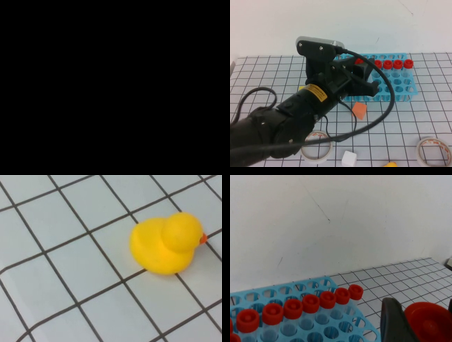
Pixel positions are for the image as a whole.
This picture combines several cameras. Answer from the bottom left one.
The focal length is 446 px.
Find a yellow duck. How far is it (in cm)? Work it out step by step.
Location: (165, 244)
Endpoints: (131, 253), (204, 237)
Apparent span = √((204 − 131)² + (253 − 237)²) = 75 px
Physical span ≈ 5.5 cm
Distance from the camera = focal length × physical span / apparent span = 446 × 5.5 / 75 = 32.7 cm
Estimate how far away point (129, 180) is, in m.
0.395
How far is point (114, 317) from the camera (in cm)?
32.4
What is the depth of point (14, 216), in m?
0.358
